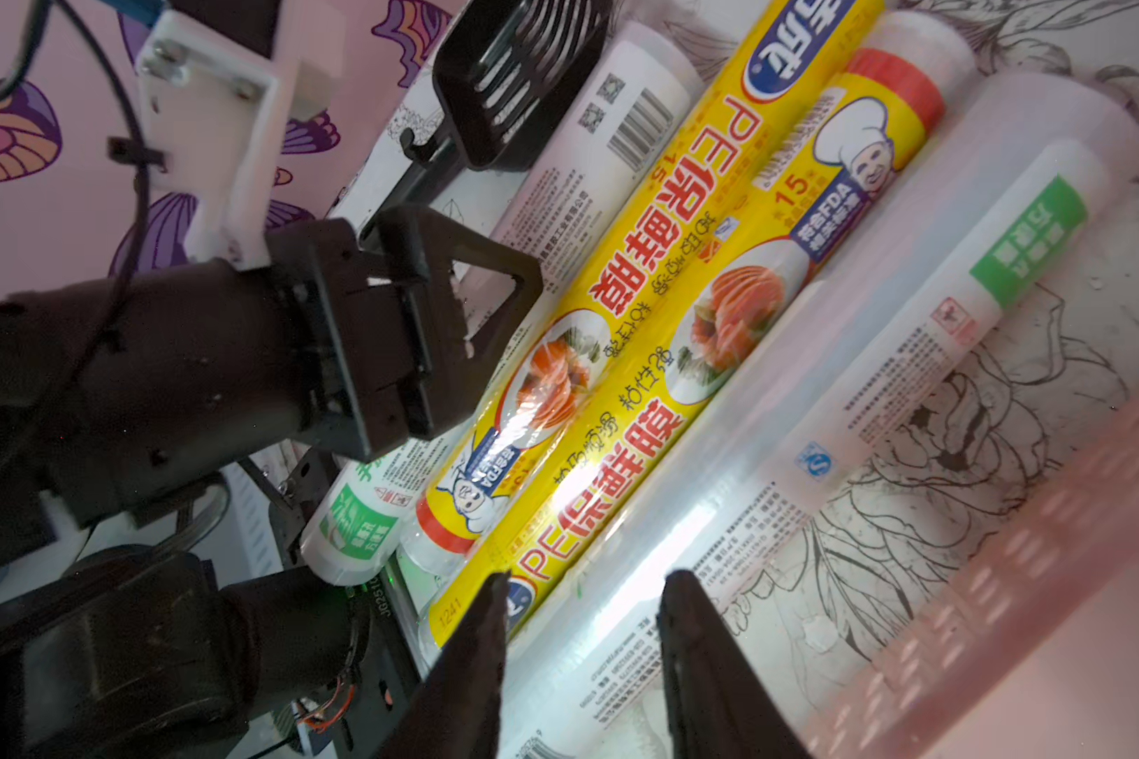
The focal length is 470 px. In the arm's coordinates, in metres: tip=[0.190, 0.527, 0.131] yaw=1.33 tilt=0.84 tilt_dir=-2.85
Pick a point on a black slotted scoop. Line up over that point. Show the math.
Black slotted scoop: pixel (522, 49)
Where the gripper would land: (697, 544)
Offset right in the picture ≈ -0.095 m
Offset up in the picture ≈ 0.234 m
Picture right, in the arm's axes = (cos(yaw), sin(yaw)) = (cos(1.33), sin(1.33)) = (0.238, 0.971)
Picture up, in the arm's axes = (-sin(yaw), cos(yaw)) = (-0.971, 0.238)
Move = offset right × picture right + offset up × picture up = -0.095 × (0.238, 0.971) + 0.234 × (-0.971, 0.238) = (-0.250, -0.037) m
Goal = tip + move = (0.190, 0.527) + (-0.250, -0.037) = (-0.060, 0.490) m
Distance to move = √((-0.250)² + (-0.037)²) = 0.253 m
Lined up to begin with (within 0.02 m)? 0.253 ≥ 0.02, so no
